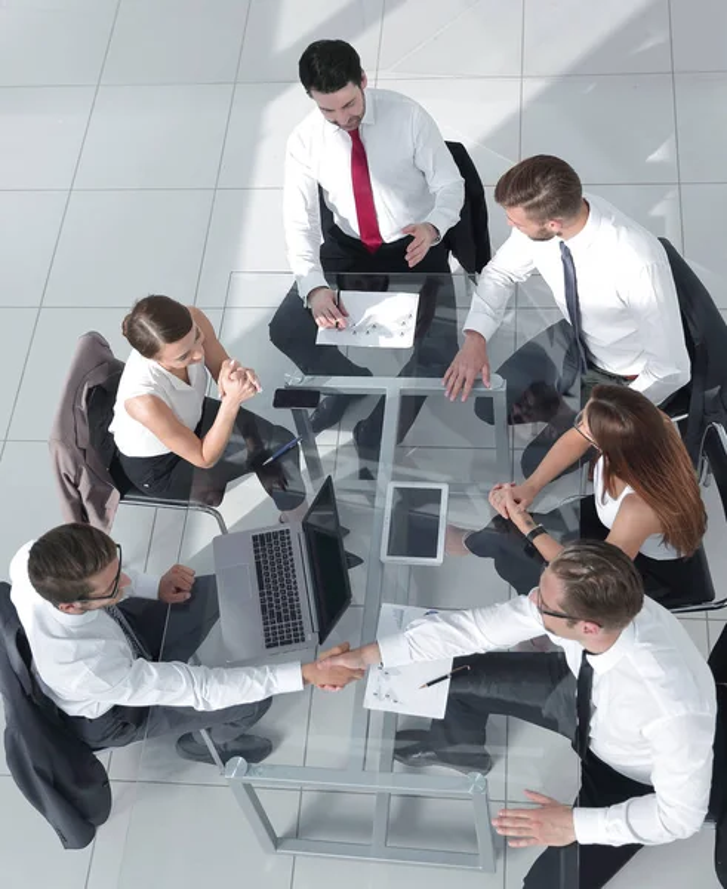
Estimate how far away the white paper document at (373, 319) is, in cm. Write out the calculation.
Edges: (318, 328), (415, 332)
True size across the view ≈ 30.0 cm
Size in the image = √((415 - 318)² + (332 - 328)²) = 97 px
Focal length ≈ 990 px
Depth = focal length · true size / size in the image = 990 · 30.0 / 97 = 306.2 cm
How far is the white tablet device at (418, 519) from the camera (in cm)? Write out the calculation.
Edges: (414, 482), (414, 565)
True size across the view ≈ 22.4 cm
Size in the image = 565 - 482 = 83 px
Depth = focal length · true size / size in the image = 990 · 22.4 / 83 = 267.2 cm
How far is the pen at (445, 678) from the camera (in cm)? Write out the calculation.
Edges: (420, 688), (469, 665)
True size across the view ≈ 12.9 cm
Size in the image = √((469 - 420)² + (688 - 665)²) = 54 px
Depth = focal length · true size / size in the image = 990 · 12.9 / 54 = 236.5 cm
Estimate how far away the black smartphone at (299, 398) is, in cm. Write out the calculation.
Edges: (273, 397), (319, 400)
True size across the view ≈ 13.9 cm
Size in the image = √((319 - 273)² + (400 - 397)²) = 46 px
Depth = focal length · true size / size in the image = 990 · 13.9 / 46 = 299.2 cm
